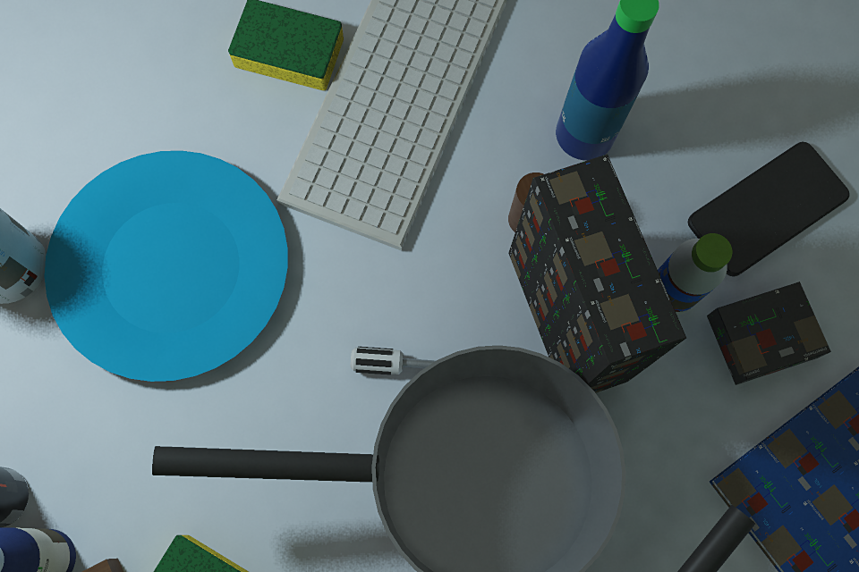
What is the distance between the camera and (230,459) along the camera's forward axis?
70.0cm

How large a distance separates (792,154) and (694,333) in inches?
8.36

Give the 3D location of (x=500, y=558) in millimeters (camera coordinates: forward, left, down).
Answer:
(810, -63, 241)

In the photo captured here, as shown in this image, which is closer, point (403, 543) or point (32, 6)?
point (403, 543)

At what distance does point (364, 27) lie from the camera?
0.938 metres

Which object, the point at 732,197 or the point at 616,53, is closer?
the point at 616,53

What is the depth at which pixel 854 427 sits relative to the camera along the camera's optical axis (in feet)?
2.742

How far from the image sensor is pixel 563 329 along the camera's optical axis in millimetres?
769

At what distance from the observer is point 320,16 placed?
36.23 inches

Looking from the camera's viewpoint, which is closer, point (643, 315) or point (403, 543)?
point (643, 315)

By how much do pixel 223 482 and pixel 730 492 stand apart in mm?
455

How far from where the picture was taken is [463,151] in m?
0.918

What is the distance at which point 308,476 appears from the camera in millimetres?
713

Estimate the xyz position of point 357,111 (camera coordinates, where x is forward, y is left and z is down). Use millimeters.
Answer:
(909, 71, -173)

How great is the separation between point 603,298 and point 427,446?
245mm

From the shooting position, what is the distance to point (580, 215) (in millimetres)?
696

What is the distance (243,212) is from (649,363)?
15.96 inches
